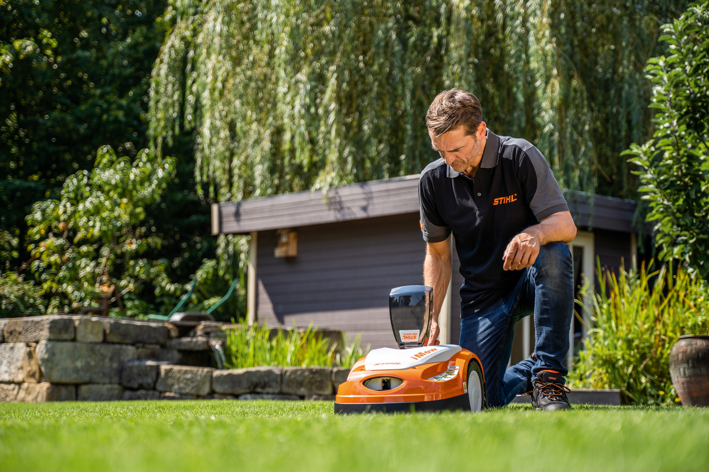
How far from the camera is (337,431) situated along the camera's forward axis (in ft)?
6.28

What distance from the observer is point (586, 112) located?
7982mm

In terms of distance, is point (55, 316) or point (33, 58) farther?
point (33, 58)

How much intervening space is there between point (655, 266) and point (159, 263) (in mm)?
8516

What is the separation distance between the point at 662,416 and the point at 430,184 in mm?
1636

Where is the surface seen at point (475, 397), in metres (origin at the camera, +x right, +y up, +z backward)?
(0.49, -0.66, -2.99)

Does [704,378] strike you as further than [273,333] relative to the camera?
No

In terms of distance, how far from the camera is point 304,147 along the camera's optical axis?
8530mm

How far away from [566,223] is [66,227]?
33.1ft

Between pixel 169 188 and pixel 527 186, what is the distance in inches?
522

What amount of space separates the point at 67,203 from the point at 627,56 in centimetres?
825

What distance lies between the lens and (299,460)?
147cm

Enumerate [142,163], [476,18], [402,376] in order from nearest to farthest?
[402,376], [476,18], [142,163]

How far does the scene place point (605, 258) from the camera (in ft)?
26.9

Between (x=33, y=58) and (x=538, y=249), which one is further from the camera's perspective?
(x=33, y=58)

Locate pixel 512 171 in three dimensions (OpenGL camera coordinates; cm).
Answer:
(72, 30, -335)

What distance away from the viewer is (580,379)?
604cm

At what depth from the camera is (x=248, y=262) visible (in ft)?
34.1

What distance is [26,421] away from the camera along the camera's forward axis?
8.57 feet

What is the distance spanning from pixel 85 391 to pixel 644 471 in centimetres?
626

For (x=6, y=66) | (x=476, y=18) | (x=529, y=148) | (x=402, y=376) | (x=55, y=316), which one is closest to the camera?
(x=402, y=376)

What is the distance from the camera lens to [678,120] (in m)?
4.97

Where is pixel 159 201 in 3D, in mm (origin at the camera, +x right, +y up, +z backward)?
(-4080, 716, -15363)
